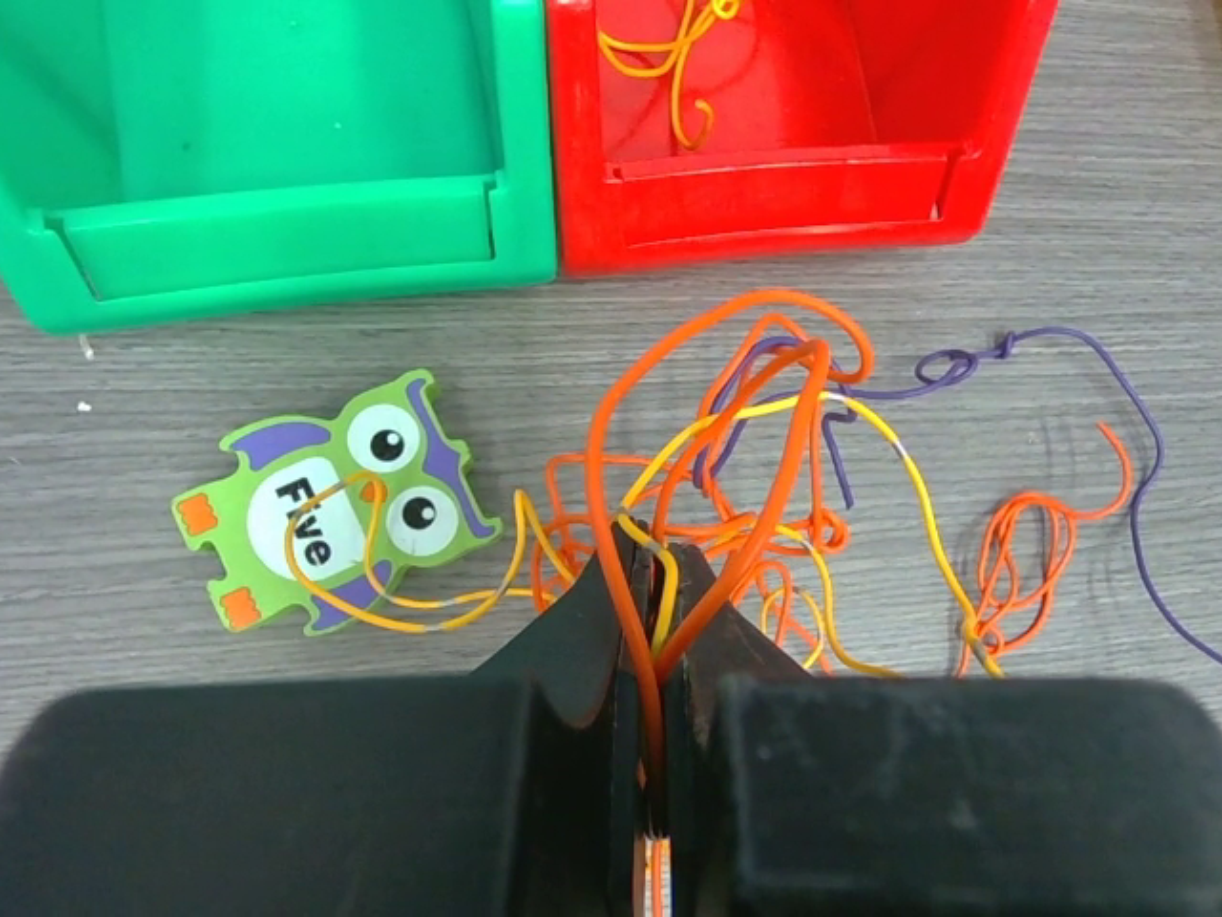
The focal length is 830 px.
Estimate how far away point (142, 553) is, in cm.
21.0
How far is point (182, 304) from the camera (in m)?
0.19
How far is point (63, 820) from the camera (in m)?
0.03
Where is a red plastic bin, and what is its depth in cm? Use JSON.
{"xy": [863, 90], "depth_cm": 26.4}
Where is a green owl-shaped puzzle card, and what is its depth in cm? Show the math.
Location: (302, 453)
Edge pixels: (220, 559), (467, 447)
Size in pixels = sqrt((467 - 220)^2 + (559 - 447)^2) = 271 px
Physical size ≈ 6.4 cm
Depth = focal length * physical size / size in pixels = 830 * 6.4 / 271 = 19.6 cm
